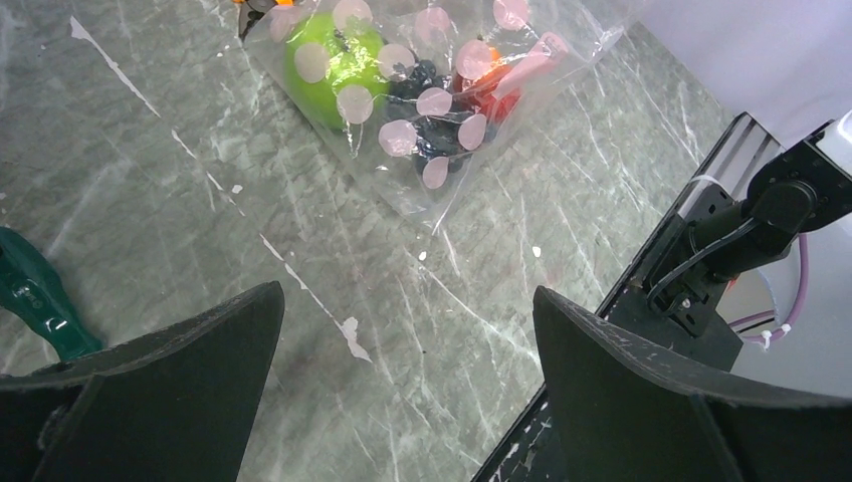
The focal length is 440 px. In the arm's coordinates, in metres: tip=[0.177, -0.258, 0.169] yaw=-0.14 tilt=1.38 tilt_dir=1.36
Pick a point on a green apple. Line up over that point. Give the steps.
Green apple: pixel (323, 62)
Where the gripper would land: (328, 375)
Offset right in the image ≈ -0.039 m
Offset up in the image ≈ 0.182 m
Image right, in the arm's axes = (cos(yaw), sin(yaw)) = (cos(-0.14), sin(-0.14)) = (0.990, -0.140)
Image up, in the arm's axes = (-sin(yaw), cos(yaw)) = (0.140, 0.990)
Move = offset right × image right + offset up × image up = -0.039 × (0.990, -0.140) + 0.182 × (0.140, 0.990) = (-0.013, 0.186) m
New position = tip + move = (0.177, -0.258) + (-0.013, 0.186) = (0.164, -0.072) m
Length of the move = √((-0.013)² + 0.186²) = 0.186 m
Lined up before the move (within 0.02 m)? 0.186 ≥ 0.02, so no
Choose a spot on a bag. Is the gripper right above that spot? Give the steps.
Bag: pixel (422, 181)
Where the gripper would land: (328, 375)
Offset right in the image ≈ 0.042 m
Offset up in the image ≈ 0.126 m
Image right, in the arm's axes = (cos(yaw), sin(yaw)) = (cos(-0.14), sin(-0.14)) = (0.990, -0.140)
Image up, in the arm's axes = (-sin(yaw), cos(yaw)) = (0.140, 0.990)
Move = offset right × image right + offset up × image up = 0.042 × (0.990, -0.140) + 0.126 × (0.140, 0.990) = (0.059, 0.119) m
New position = tip + move = (0.177, -0.258) + (0.059, 0.119) = (0.236, -0.139) m
Length of the move = √(0.059² + 0.119²) = 0.133 m
Lined up (within 0.02 m)? 0.133 ≥ 0.02, so no
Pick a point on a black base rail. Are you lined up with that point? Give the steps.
Black base rail: pixel (659, 239)
Where the gripper would land: (328, 375)
Offset right in the image ≈ 0.314 m
Offset up in the image ≈ 0.155 m
Image right, in the arm's axes = (cos(yaw), sin(yaw)) = (cos(-0.14), sin(-0.14)) = (0.990, -0.140)
Image up, in the arm's axes = (-sin(yaw), cos(yaw)) = (0.140, 0.990)
Move = offset right × image right + offset up × image up = 0.314 × (0.990, -0.140) + 0.155 × (0.140, 0.990) = (0.333, 0.109) m
New position = tip + move = (0.177, -0.258) + (0.333, 0.109) = (0.510, -0.149) m
Length of the move = √(0.333² + 0.109²) = 0.350 m
Lined up (within 0.02 m)? 0.350 ≥ 0.02, so no
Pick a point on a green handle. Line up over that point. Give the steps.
Green handle: pixel (35, 300)
Where the gripper would land: (328, 375)
Offset right in the image ≈ -0.158 m
Offset up in the image ≈ 0.021 m
Image right, in the arm's axes = (cos(yaw), sin(yaw)) = (cos(-0.14), sin(-0.14)) = (0.990, -0.140)
Image up, in the arm's axes = (-sin(yaw), cos(yaw)) = (0.140, 0.990)
Move = offset right × image right + offset up × image up = -0.158 × (0.990, -0.140) + 0.021 × (0.140, 0.990) = (-0.153, 0.043) m
New position = tip + move = (0.177, -0.258) + (-0.153, 0.043) = (0.024, -0.215) m
Length of the move = √((-0.153)² + 0.043²) = 0.159 m
Lined up before the move (within 0.02 m)? 0.159 ≥ 0.02, so no
